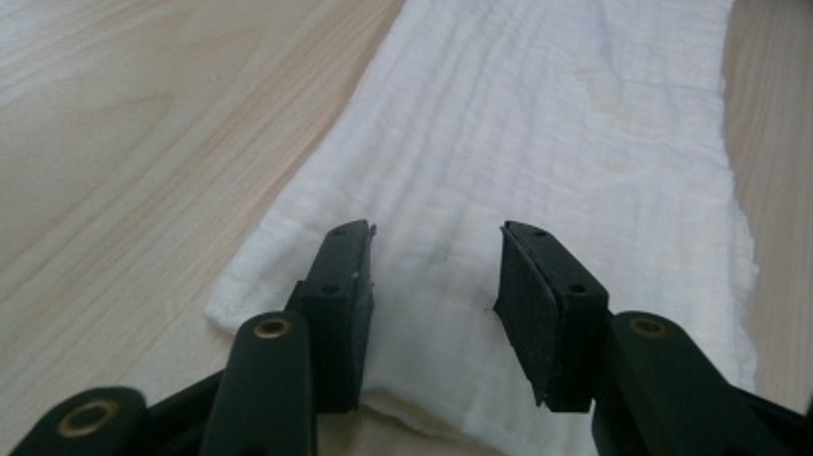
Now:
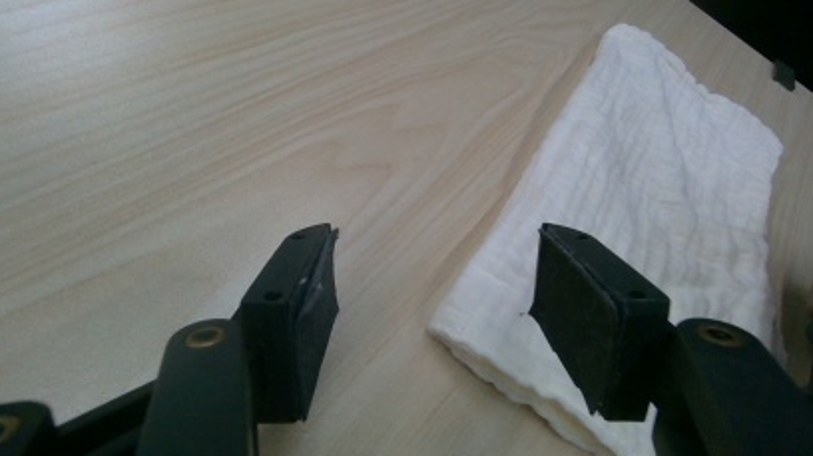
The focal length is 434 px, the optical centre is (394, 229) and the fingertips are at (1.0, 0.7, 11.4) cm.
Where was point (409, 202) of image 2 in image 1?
[199, 138]
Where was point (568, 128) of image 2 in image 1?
out of view
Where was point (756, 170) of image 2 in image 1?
[706, 9]
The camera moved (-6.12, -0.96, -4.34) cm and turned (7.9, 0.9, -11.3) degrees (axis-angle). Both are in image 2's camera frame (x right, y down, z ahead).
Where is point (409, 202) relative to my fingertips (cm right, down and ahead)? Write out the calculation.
Same point in image 1: (199, 138)
Lens distortion: small
With the camera's turn undone = (199, 138) rotated by (-7.9, -0.9, 11.3) degrees = (211, 162)
Disparity in x = 211 − 409 = -198 px
Pixels from centre = 211 − 394 = -183 px
Depth = (focal length × move right − pixels from centre × move ahead) / disparity = (434 × (-6.12) − (-183) × (-4.34)) / (-198) = (-2656.08 − 794.22) / (-198) = -3450.3 / (-198) = 17.4 cm
Right of the camera = (x − centre x) × depth / focal length = (409 − 394) × 17.4 / 434 = 0.6 cm
Down from the camera = (y − centre y) × depth / focal length = (202 − 229) × 17.4 / 434 = -1.1 cm
From the fingertips = (right, down, depth) − fingertips = (0.6, -1.1, 17.4) − (1.0, 0.7, 11.4) = (-0.4, -1.8, 6.0) cm
Between the fingers? no
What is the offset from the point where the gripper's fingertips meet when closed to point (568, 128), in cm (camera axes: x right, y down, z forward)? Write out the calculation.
Same point in image 1: out of view, so can't triangulate
Estimated depth ≈ 22.1 cm
Right of the camera = (x − centre x) × depth / focal length = (568 − 394) × 22.1 / 434 = 8.9 cm
Down from the camera = (y − centre y) × depth / focal length = (128 − 229) × 22.1 / 434 = -5.1 cm
From the fingertips = (right, down, depth) − fingertips = (8.9, -5.1, 22.1) − (1.0, 0.7, 11.4) = (7.9, -5.8, 10.7) cm
Between the fingers? no
